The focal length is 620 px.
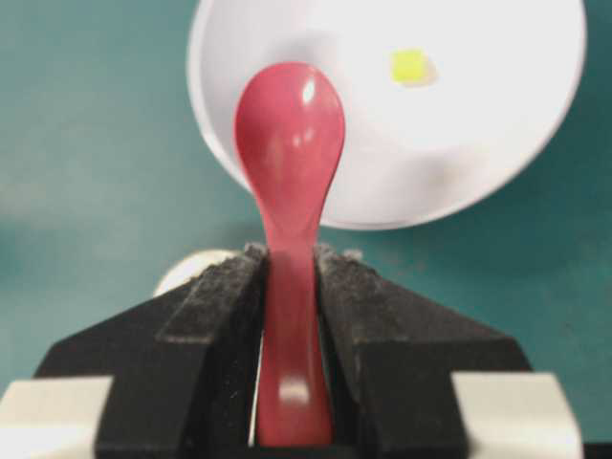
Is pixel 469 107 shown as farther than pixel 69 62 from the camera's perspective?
No

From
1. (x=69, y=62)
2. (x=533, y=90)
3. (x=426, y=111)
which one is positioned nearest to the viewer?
(x=533, y=90)

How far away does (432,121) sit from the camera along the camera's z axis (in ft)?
0.957

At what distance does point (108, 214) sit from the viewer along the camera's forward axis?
0.327 m

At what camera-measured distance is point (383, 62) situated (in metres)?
0.301

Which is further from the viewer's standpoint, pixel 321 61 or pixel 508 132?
pixel 321 61

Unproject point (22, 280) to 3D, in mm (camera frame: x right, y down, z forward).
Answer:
(-148, 22, 331)

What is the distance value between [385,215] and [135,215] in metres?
0.142

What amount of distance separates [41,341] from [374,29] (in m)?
0.233

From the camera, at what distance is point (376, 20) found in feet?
0.992

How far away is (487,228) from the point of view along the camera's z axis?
0.962 ft

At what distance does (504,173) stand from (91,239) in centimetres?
21.0

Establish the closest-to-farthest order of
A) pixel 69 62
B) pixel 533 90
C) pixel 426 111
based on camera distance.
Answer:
pixel 533 90 < pixel 426 111 < pixel 69 62

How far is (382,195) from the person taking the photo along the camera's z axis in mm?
271

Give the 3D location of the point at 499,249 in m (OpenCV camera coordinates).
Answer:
(0.093, 0.005, 0.291)

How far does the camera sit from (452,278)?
293mm

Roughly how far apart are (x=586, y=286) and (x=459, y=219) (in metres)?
0.064

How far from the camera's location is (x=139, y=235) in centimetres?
32.3

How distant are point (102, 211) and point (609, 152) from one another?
253mm

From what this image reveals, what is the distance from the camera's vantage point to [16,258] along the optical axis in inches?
13.09

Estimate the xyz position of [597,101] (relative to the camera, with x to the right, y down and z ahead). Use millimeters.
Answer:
(140, -65, 294)

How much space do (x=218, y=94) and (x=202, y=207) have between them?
0.220 feet
